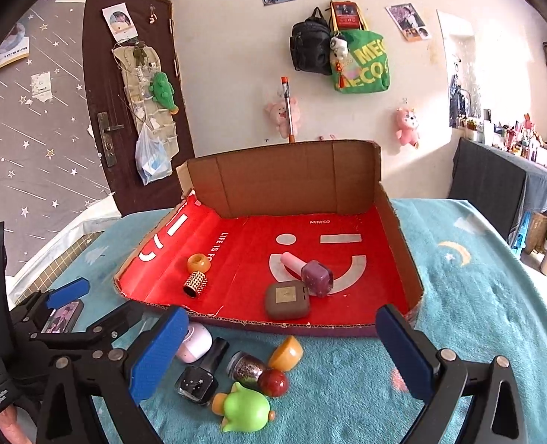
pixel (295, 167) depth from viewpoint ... 0.389 m
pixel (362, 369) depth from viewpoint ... 0.169 m
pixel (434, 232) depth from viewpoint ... 0.329 m
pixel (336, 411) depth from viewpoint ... 0.138 m
